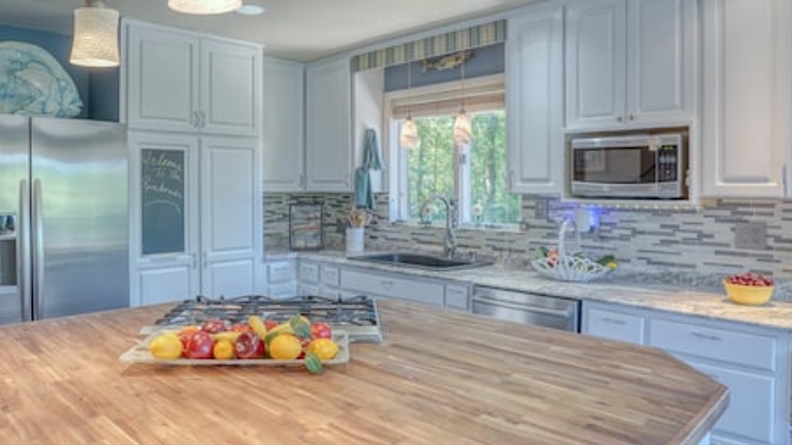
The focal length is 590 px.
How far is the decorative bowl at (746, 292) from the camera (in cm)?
243.4
